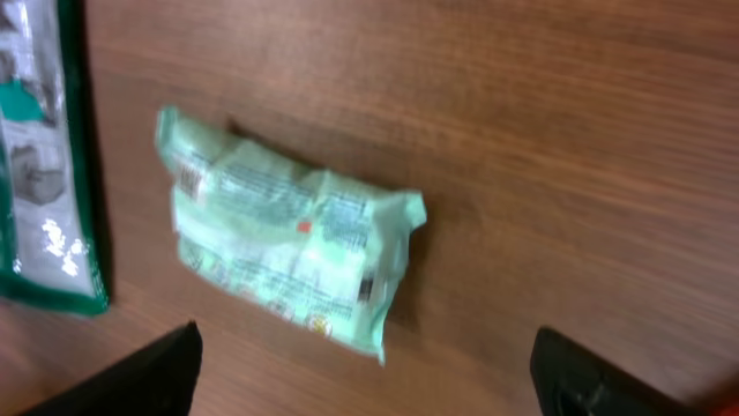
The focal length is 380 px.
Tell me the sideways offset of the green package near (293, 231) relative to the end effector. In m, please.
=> About 0.029 meters to the left.
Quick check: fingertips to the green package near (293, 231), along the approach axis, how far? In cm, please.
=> 6.2 centimeters from the fingertips.
